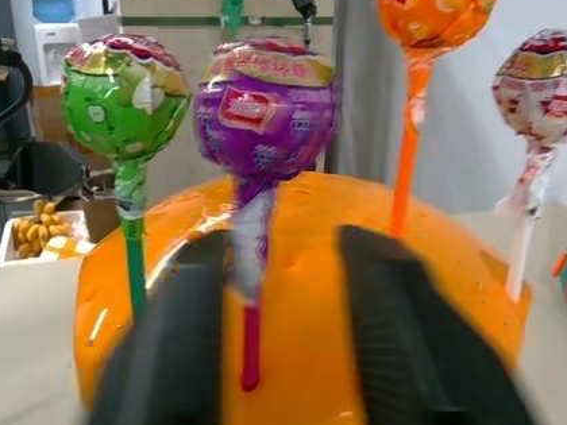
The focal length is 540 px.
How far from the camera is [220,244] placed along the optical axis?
89 millimetres

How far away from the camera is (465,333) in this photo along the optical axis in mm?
70

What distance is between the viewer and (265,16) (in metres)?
1.015

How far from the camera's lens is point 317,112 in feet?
0.382

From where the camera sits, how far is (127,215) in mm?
144

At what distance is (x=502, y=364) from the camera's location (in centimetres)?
6.8

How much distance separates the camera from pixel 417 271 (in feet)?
0.265

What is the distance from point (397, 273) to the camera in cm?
8.0
